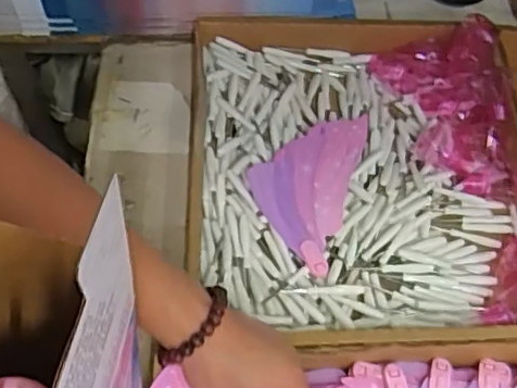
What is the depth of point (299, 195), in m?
0.627
